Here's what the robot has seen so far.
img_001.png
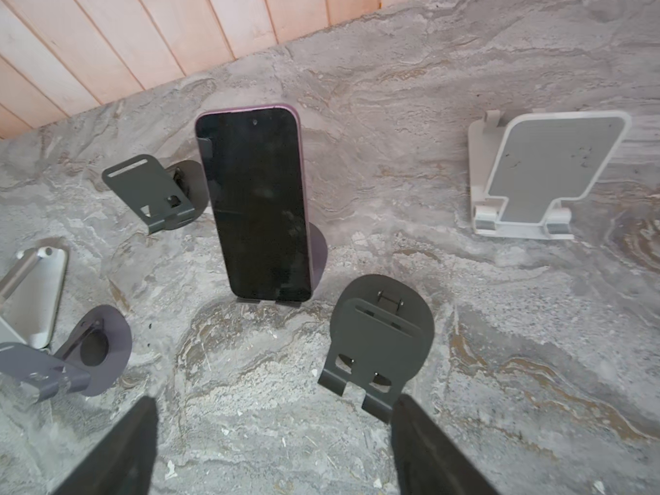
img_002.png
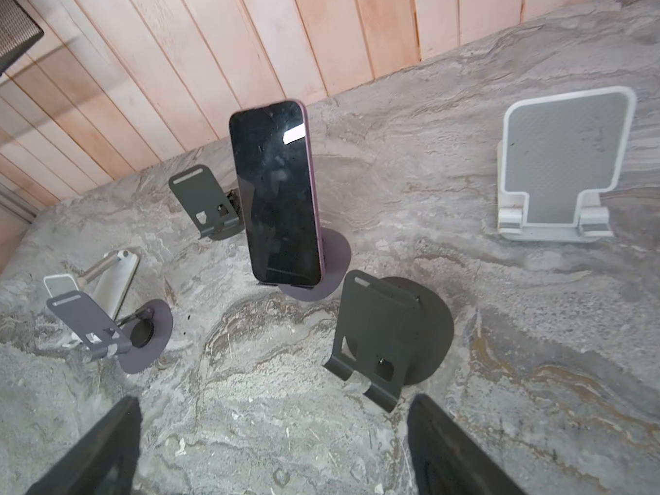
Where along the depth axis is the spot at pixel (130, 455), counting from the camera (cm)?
The spot at pixel (130, 455) sits about 8.1 cm away.

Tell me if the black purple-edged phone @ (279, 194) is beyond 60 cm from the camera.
no

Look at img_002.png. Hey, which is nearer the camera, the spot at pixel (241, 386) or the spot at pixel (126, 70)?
The spot at pixel (241, 386) is nearer.

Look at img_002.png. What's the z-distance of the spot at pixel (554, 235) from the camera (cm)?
Its depth is about 28.9 cm.

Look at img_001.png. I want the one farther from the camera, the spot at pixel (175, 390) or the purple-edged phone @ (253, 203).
The spot at pixel (175, 390), it's more distant.

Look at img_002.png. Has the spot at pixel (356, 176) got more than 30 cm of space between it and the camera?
yes

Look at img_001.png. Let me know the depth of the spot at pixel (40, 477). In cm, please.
Depth: 29.3 cm.

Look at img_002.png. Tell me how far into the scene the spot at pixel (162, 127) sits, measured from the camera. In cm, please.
Approximately 54.5 cm.

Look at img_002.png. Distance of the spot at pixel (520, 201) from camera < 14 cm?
no

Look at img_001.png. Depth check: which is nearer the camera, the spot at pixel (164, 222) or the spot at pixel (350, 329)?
The spot at pixel (350, 329) is nearer the lens.

